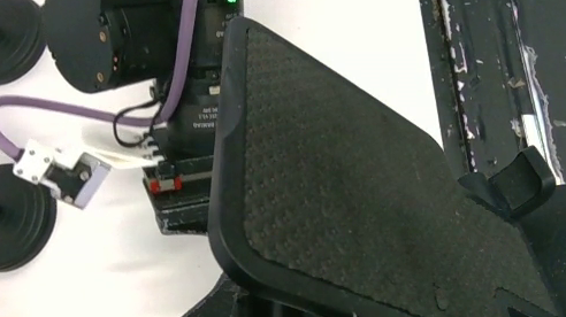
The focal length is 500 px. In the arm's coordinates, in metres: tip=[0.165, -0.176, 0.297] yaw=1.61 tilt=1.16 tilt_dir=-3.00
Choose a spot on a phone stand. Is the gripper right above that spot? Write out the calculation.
Phone stand: pixel (2, 232)
Going straight down, the gripper lands at: (364, 307)
Gap right in the image ≈ -0.349 m
Gap up in the image ≈ 0.078 m
Image right, in the arm's axes = (cos(yaw), sin(yaw)) = (cos(1.61), sin(1.61)) = (-0.039, 0.999)
Image up, in the arm's axes = (-sin(yaw), cos(yaw)) = (-0.999, -0.039)
Move = gap right * image right + gap up * image up = -0.349 * (-0.039, 0.999) + 0.078 * (-0.999, -0.039) = (-0.064, -0.352) m
New position = tip + move = (0.165, -0.176) + (-0.064, -0.352) = (0.101, -0.528) m
Length of the move = sqrt((-0.064)^2 + (-0.352)^2) = 0.358 m
Lined up (within 0.02 m)? 0.358 >= 0.02, so no
